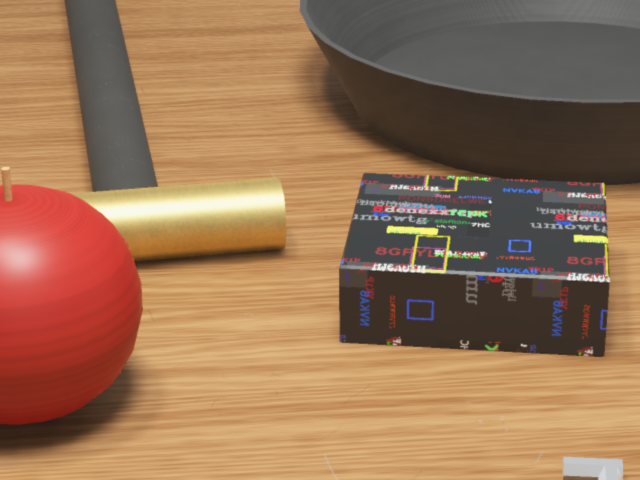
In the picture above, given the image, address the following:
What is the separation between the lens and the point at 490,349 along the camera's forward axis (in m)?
0.591

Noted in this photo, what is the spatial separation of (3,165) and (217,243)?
133mm

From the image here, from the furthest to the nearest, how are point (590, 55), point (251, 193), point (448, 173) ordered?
point (590, 55)
point (448, 173)
point (251, 193)

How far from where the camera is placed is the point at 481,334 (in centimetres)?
58.9

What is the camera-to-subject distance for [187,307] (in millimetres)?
622

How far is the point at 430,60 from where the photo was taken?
832 millimetres

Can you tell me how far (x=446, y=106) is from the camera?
2.288 ft

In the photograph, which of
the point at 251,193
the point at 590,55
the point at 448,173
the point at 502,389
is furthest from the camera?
the point at 590,55

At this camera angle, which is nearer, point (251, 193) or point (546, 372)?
point (546, 372)

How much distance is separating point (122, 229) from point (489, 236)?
0.436 ft

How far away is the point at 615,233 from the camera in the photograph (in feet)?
2.207

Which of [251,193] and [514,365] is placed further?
[251,193]

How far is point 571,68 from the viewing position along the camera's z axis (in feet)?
2.693

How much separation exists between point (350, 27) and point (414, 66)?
0.114 feet

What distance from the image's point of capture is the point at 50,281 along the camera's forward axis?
0.516m

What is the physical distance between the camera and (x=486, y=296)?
0.583m

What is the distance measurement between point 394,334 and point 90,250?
0.117 metres

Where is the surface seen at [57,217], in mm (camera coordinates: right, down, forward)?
(-78, -7, 529)

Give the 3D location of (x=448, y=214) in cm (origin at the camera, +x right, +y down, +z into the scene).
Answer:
(4.5, -0.9, 62.0)

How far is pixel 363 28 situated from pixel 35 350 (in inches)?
14.05

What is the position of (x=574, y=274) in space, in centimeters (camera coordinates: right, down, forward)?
(8.3, 1.1, 57.8)

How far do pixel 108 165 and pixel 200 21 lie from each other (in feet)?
0.780
